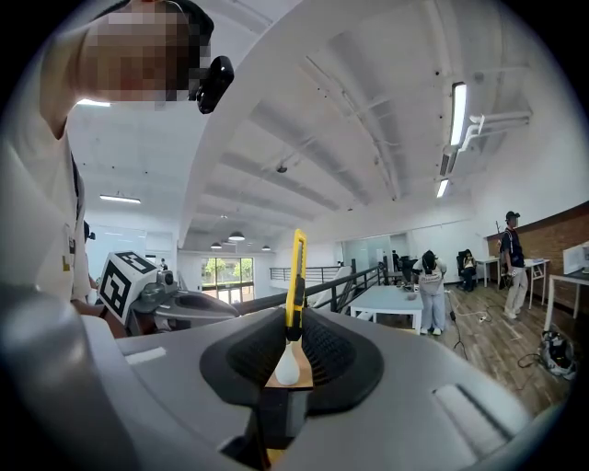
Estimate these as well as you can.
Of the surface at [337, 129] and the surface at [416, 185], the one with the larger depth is the surface at [416, 185].
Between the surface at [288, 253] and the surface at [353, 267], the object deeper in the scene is the surface at [288, 253].
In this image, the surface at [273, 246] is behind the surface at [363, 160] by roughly 4.88 meters.
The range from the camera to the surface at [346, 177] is 3.74 meters.
